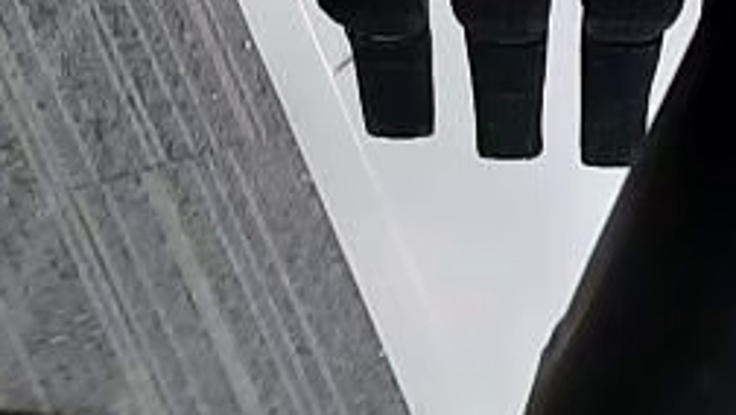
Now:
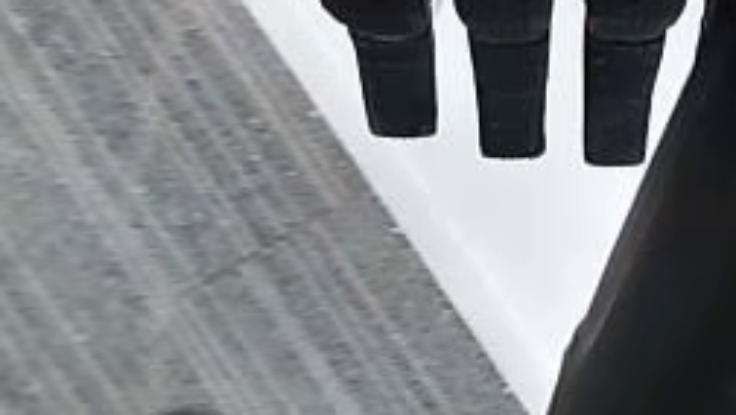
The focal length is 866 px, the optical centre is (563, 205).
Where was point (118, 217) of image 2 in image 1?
[26, 93]
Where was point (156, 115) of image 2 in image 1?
[87, 2]
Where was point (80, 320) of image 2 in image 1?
out of view
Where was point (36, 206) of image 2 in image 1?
out of view
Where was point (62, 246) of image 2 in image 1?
out of view
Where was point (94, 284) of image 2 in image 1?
out of view
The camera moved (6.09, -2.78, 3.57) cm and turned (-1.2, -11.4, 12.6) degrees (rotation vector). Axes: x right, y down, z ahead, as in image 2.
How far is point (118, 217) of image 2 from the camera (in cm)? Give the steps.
Match in image 1: (26, 93)
Lens distortion: small
Corrected for the turn = (26, 93) rotated by (1.2, 11.4, -12.6) degrees = (227, 177)
Parallax in x = 227 − 118 = 109 px
Pixels from centre = 227 − 563 = -336 px
Depth = (focal length × move right − pixels from centre × move ahead) ÷ parallax = (866 × 6.09 − (-336) × 3.57) ÷ 109 = (5273.94 − (-1199.52)) ÷ 109 = 6473.46 ÷ 109 = 59.4 cm
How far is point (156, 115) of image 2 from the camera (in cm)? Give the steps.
Match in image 1: (87, 2)
Lens distortion: small
Corrected for the turn = (87, 2) rotated by (1.2, 11.4, -12.6) degrees = (258, 83)
Parallax in x = 258 − 156 = 102 px
Pixels from centre = 258 − 563 = -305 px
Depth = (focal length × move right − pixels from centre × move ahead) ÷ parallax = (866 × 6.09 − (-305) × 3.57) ÷ 102 = (5273.94 − (-1088.85)) ÷ 102 = 6362.79 ÷ 102 = 62.4 cm
